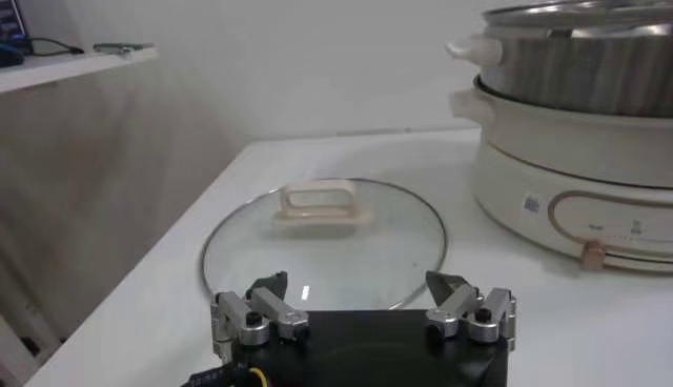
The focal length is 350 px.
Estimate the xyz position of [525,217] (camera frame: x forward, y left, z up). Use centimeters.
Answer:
(35.0, -19.1, -1.8)

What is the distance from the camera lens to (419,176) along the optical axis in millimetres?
548

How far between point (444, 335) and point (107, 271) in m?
1.15

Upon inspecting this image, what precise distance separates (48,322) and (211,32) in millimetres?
1158

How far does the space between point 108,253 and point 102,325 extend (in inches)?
30.08

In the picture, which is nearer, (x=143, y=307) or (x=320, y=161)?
(x=143, y=307)

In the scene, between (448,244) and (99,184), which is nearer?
(448,244)

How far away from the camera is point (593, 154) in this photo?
283 mm

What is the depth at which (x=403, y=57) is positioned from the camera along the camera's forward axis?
2.159 feet

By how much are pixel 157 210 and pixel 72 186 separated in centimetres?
22.3

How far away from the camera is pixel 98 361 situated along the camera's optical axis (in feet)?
1.01

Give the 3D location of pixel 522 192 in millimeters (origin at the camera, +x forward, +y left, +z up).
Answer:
(345, -185, 6)

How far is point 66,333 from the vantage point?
1.19 m

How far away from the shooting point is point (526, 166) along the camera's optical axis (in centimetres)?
33.4

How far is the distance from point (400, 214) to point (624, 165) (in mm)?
231

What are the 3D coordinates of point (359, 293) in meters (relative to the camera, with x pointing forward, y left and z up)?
(0.348, -0.023, -0.095)

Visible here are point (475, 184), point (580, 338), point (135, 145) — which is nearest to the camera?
point (580, 338)

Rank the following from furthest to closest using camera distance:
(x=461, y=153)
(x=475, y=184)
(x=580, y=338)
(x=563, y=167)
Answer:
(x=461, y=153) → (x=475, y=184) → (x=563, y=167) → (x=580, y=338)

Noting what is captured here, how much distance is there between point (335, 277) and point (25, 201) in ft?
3.27

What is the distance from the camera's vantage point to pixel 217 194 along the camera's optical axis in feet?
1.90

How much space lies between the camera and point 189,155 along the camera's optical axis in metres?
0.81

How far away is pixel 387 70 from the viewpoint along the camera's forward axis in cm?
67.3

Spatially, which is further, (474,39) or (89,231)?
(89,231)
